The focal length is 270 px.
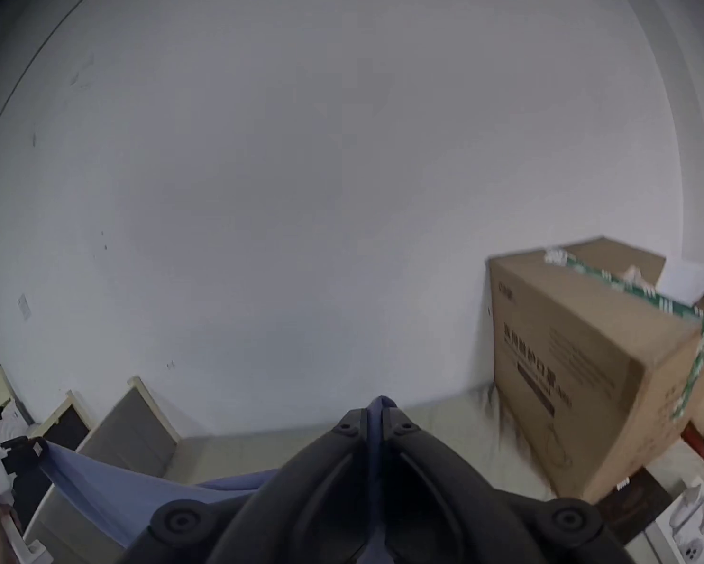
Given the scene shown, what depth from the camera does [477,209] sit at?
0.739 metres

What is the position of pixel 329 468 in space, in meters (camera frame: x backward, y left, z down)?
(-0.065, 0.007, 0.053)

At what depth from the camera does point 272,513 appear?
4.4 centimetres

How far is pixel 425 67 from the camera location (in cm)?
60.5

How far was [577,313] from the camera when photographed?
0.394 metres

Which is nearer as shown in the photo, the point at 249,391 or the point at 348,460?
the point at 348,460

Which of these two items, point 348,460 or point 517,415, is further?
point 517,415

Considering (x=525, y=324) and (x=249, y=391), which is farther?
(x=249, y=391)

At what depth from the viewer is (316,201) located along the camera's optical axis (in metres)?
0.747

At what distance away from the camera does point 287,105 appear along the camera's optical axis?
65.9 cm

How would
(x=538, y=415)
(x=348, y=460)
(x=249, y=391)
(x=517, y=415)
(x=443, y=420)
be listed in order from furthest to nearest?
(x=249, y=391), (x=443, y=420), (x=517, y=415), (x=538, y=415), (x=348, y=460)

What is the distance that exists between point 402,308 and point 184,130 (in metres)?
0.920

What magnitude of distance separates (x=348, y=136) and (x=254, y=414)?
1063 mm

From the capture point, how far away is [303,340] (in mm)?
880

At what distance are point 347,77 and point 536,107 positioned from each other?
596 mm

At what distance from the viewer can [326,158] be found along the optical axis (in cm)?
70.9

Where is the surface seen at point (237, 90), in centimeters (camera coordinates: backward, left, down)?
(-63.9, 35.2, -57.8)

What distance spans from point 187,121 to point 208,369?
2.890 ft

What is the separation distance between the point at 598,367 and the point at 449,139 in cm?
68.2

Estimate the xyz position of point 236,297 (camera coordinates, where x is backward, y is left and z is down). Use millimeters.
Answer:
(-838, 382, 48)

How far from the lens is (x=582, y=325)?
373 millimetres

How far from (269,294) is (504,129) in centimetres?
89.7

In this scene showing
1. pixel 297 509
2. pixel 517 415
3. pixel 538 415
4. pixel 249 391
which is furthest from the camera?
pixel 249 391
